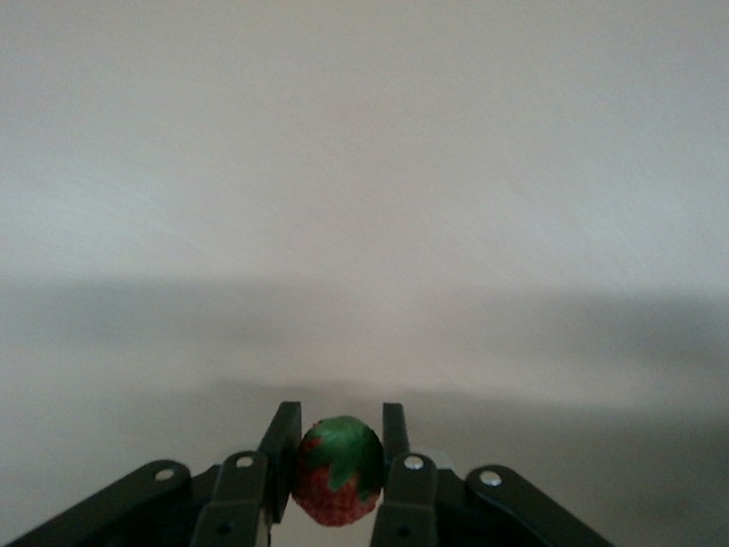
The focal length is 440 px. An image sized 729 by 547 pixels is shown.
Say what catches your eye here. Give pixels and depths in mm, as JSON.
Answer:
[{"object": "strawberry", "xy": [337, 486], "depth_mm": 123}]

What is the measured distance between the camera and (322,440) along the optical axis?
0.130 m

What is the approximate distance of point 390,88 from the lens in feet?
0.672

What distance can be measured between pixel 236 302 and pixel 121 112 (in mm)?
106

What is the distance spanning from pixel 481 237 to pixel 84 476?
22.6cm

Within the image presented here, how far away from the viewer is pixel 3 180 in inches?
8.36

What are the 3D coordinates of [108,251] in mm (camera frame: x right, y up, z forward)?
(-125, 13, 212)

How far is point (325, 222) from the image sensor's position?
8.19 inches

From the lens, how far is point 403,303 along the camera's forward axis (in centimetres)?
20.9

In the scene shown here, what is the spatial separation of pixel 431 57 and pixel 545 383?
0.530 feet

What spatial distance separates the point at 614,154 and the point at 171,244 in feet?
0.696

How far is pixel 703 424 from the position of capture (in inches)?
8.10

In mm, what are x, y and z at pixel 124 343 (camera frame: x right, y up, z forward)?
(-118, -32, 213)

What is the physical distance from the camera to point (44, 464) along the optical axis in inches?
8.53

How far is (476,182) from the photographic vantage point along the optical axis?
0.205m

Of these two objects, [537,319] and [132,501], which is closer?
[132,501]
